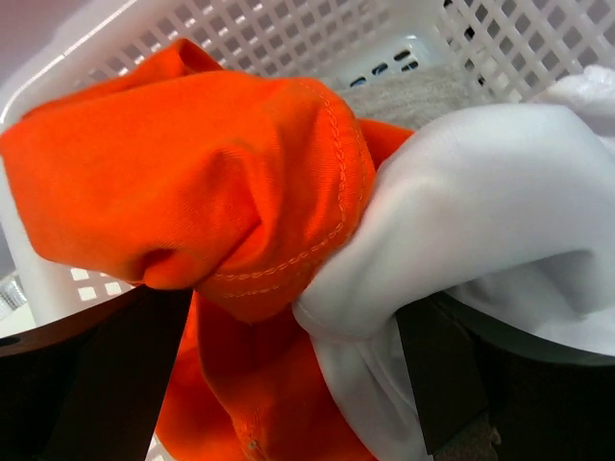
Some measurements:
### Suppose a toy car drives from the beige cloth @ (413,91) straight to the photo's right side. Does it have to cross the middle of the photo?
No.

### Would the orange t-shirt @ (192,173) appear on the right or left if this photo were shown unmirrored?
Left.

